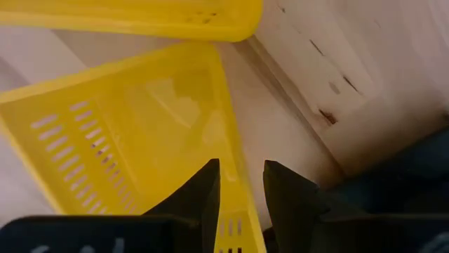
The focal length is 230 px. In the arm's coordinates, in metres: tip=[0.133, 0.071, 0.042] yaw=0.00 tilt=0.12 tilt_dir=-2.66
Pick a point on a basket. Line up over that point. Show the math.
Basket: at (116, 128)
Going straight down, the gripper lands at: (245, 122)
Gap right in the picture ≈ -0.091 m
Gap up in the picture ≈ -0.005 m
Picture right, in the arm's axes = (cos(yaw), sin(yaw)) = (cos(0.00), sin(0.00)) = (1.000, 0.000)
Picture up, in the arm's axes = (-sin(yaw), cos(yaw)) = (0.000, 1.000)
Move = gap right * picture right + gap up * picture up = -0.091 * (1.000, 0.000) + (-0.005) * (0.000, 1.000) = (-0.091, -0.005) m
New position = tip + move = (0.133, 0.071) + (-0.091, -0.005) = (0.042, 0.066) m
Distance to move = sqrt((-0.091)^2 + (-0.005)^2) = 0.091 m
Already lined up (within 0.02 m)? 0.091 >= 0.02, so no
